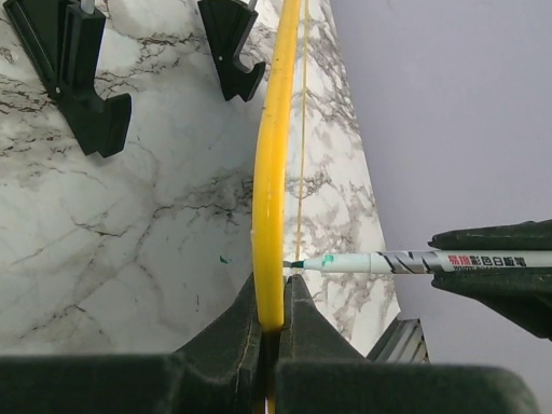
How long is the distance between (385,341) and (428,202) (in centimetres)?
22.0

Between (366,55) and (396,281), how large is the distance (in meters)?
0.354

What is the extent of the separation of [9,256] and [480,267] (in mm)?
190

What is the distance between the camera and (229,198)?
1.014 ft

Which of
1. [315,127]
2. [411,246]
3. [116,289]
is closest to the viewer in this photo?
[116,289]

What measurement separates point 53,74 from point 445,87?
1.761 feet

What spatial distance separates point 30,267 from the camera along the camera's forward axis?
0.179 m

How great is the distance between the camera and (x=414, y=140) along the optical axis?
0.624 m

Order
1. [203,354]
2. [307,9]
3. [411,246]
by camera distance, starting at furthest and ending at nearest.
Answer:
[411,246] > [307,9] > [203,354]

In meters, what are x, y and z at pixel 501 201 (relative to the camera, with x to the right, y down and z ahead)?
(0.318, -0.008, 0.579)

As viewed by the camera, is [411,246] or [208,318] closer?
[208,318]

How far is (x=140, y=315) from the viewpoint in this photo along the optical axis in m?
0.220

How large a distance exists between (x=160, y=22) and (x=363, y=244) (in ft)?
1.165

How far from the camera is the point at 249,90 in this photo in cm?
32.3

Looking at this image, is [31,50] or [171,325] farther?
[171,325]

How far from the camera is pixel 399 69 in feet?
2.043

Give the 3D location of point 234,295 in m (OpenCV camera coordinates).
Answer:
(-0.028, 0.061, 0.290)

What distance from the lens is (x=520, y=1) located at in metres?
0.545

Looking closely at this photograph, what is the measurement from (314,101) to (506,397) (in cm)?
48.1

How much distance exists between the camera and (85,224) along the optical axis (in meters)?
0.206

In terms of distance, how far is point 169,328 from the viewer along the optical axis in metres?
0.235

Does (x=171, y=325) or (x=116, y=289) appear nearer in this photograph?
(x=116, y=289)

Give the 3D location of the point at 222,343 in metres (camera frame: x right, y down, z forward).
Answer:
(-0.011, 0.027, 0.083)
